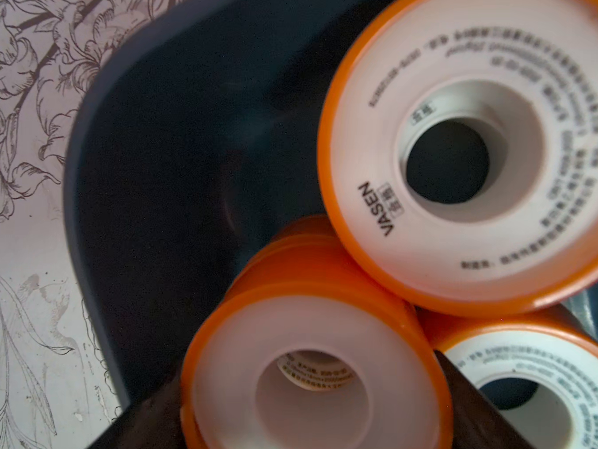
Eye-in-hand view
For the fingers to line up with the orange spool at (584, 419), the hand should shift 8 cm right.
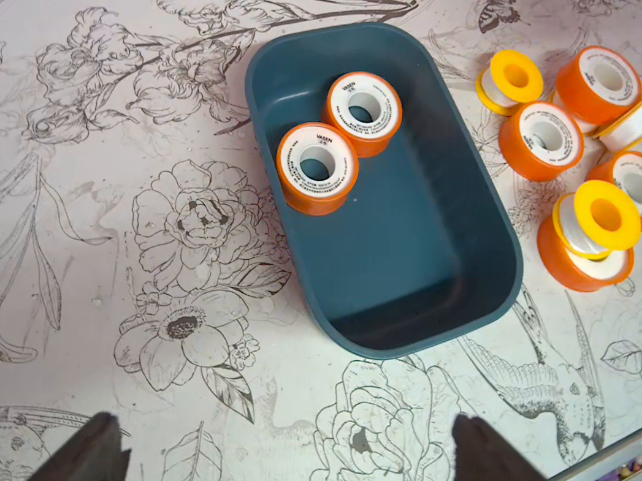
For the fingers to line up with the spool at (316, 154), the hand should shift 2 cm right.
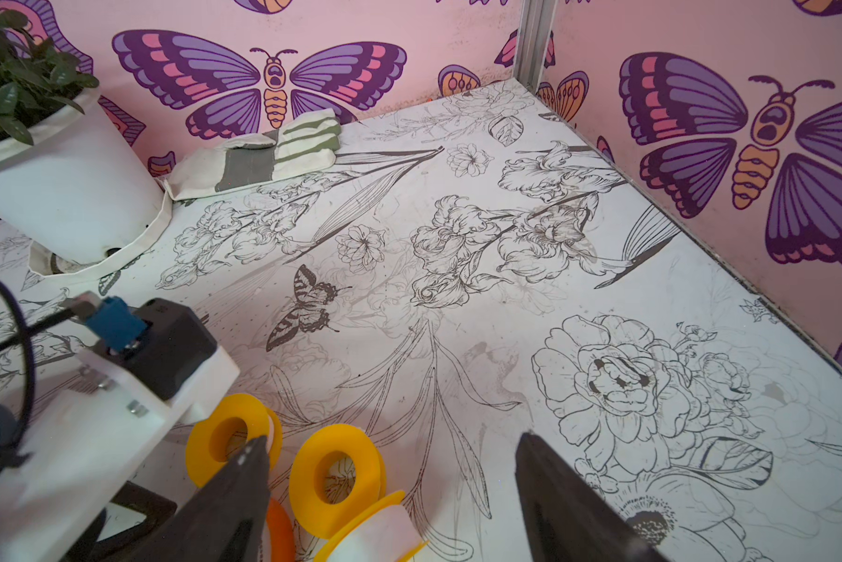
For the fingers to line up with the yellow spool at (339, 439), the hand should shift 4 cm left.
